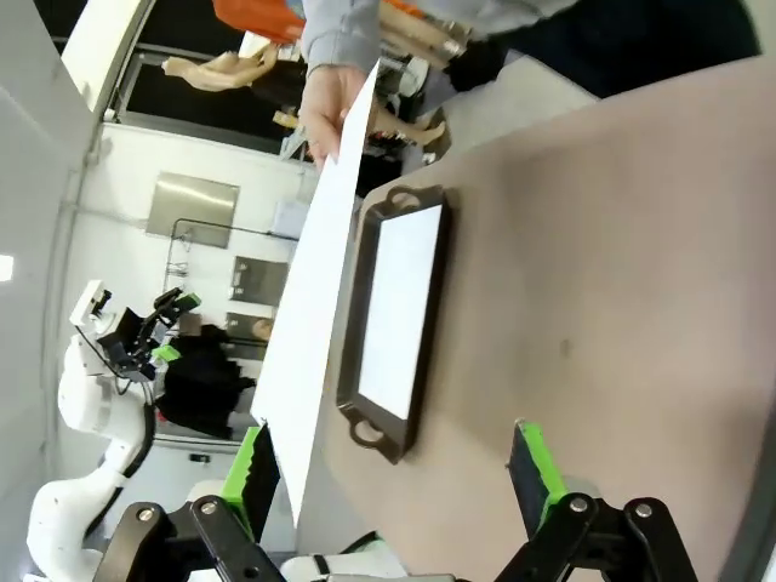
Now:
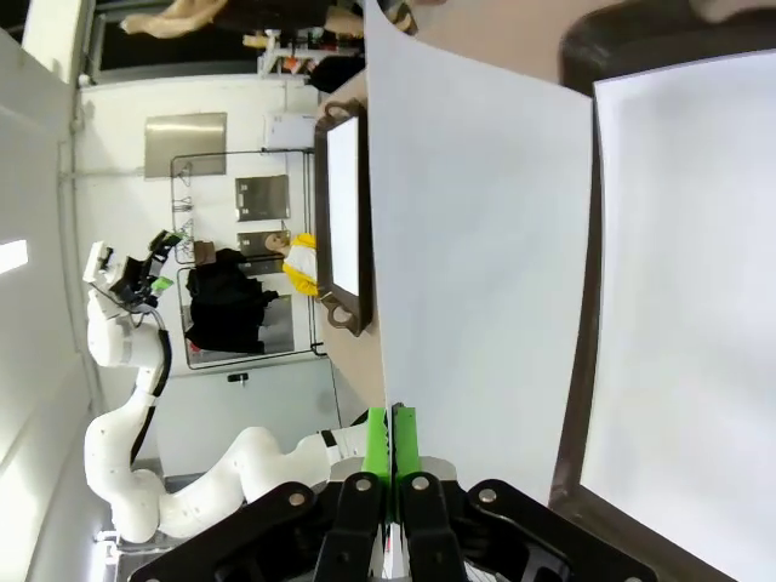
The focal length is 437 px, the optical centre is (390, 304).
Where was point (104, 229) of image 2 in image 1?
[93, 272]
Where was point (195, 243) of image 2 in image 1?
hidden
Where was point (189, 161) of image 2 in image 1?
[193, 227]
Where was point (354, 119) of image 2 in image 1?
[435, 209]
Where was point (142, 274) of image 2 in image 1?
[141, 334]
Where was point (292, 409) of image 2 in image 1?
hidden
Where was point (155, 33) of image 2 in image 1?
[193, 82]
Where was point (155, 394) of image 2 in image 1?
[126, 475]
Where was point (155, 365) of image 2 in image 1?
[132, 442]
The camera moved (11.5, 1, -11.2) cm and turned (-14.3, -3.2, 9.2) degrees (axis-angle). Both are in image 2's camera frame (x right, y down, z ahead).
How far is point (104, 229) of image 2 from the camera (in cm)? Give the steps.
Match in image 1: (93, 272)
Lens distortion: too large to triangulate
Estimated depth ≈ 376.1 cm
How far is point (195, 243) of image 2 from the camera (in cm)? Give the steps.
Match in image 1: hidden, so can't triangulate
Estimated depth ≈ 414.4 cm
